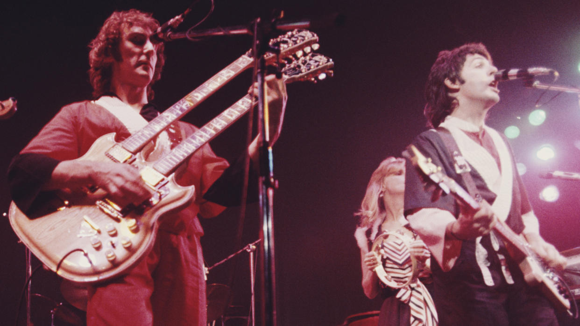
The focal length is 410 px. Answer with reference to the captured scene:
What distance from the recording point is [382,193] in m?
4.35

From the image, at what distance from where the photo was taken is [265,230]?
4.36 feet

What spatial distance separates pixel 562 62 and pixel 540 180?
1426 millimetres

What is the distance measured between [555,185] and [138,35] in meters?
4.60

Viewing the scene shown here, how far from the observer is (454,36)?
5.15 metres

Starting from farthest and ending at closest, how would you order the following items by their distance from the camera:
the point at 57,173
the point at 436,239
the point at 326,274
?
the point at 326,274 → the point at 436,239 → the point at 57,173

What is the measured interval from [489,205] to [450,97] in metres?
0.88

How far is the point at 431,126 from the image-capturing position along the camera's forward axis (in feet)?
9.62

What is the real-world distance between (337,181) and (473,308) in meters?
4.11

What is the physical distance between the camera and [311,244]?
6.02 metres

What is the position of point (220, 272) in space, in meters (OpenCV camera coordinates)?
(-1.04, 1.64, 6.14)

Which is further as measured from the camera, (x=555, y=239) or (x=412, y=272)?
(x=555, y=239)

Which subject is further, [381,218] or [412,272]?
[381,218]

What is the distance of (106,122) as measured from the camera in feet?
6.88

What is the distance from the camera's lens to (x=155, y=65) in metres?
2.76

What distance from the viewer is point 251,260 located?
548 cm

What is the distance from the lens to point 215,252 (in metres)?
6.11

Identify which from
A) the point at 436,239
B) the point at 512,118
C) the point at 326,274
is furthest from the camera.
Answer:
the point at 326,274

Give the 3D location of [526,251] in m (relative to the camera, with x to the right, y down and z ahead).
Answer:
(1.18, 0.44, 2.04)

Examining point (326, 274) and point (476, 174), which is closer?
point (476, 174)

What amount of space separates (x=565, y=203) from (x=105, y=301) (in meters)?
4.86

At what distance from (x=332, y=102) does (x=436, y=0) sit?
1.85 meters

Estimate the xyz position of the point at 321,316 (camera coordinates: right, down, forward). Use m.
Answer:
(0.45, 2.20, 5.83)
